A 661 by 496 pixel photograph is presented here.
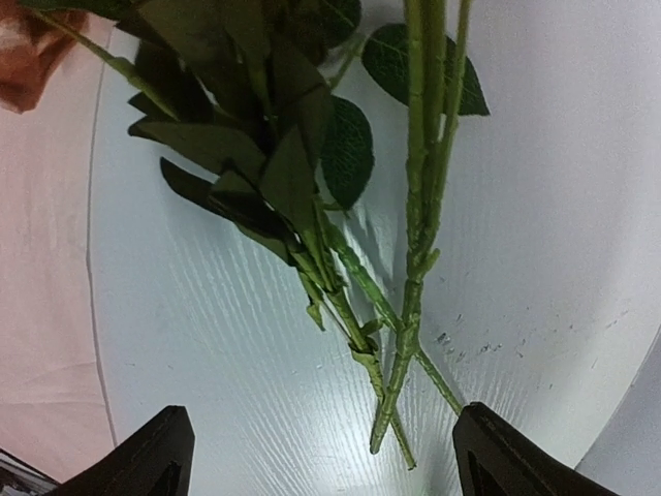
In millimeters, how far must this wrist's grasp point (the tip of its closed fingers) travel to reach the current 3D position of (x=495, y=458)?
47

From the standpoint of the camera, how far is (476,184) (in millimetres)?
121

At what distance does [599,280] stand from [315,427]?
0.176m

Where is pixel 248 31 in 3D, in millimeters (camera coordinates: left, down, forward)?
(16, -46, 64)

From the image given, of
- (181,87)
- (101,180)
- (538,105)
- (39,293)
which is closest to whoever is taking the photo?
(181,87)

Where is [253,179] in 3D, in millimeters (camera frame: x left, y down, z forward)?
(16, -16, 80)

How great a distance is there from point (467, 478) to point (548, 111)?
12.5 cm

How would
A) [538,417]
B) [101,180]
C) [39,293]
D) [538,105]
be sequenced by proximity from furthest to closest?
1. [538,417]
2. [39,293]
3. [101,180]
4. [538,105]

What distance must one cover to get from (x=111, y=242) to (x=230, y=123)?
3.93 inches

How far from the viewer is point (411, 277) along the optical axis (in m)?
0.140

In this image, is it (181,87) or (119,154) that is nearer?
(181,87)

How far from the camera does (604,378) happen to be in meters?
0.172

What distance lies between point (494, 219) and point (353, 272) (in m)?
0.059

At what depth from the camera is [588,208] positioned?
4.75 inches

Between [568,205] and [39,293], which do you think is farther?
[39,293]

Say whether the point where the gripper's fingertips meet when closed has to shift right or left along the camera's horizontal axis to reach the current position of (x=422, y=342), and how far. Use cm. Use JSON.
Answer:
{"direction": "right", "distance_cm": 4.4}

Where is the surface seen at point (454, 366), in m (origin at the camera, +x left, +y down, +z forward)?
(-0.067, 0.059, 0.165)

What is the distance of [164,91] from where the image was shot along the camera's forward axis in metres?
0.081

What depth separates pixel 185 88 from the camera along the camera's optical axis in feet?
0.272

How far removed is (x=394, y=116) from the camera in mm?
112

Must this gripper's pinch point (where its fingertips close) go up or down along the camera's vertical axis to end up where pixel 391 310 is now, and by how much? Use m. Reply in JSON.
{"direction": "up", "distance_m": 0.025}

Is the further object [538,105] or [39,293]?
[39,293]

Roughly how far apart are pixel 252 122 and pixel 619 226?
15.9 centimetres

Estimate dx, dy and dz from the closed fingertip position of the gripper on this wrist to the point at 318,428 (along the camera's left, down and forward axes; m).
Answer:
(0.005, 0.057, 0.102)

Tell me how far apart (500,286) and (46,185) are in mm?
210

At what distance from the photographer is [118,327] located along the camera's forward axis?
0.166 meters

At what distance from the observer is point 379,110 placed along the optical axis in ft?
0.363
